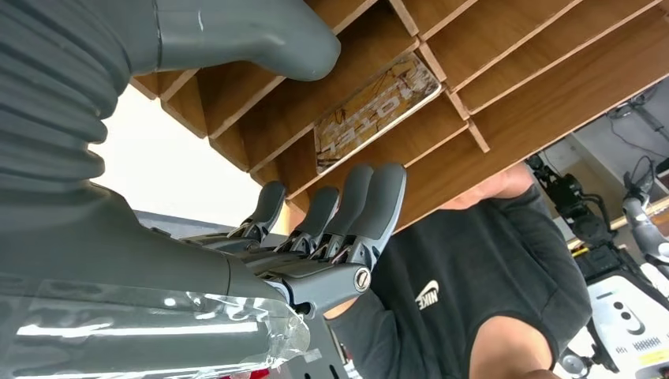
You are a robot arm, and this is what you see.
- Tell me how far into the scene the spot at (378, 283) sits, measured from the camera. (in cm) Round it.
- 66 cm
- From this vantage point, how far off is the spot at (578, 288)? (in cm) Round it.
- 61 cm
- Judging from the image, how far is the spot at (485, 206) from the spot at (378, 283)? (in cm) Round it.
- 27 cm
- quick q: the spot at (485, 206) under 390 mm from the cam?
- no
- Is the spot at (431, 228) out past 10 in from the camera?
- yes
